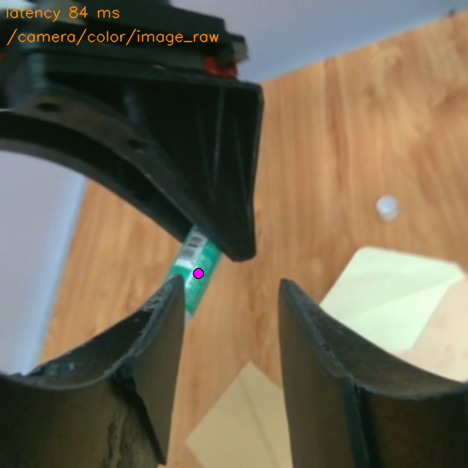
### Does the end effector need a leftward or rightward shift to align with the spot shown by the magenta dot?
left

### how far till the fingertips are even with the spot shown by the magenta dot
2.5 cm

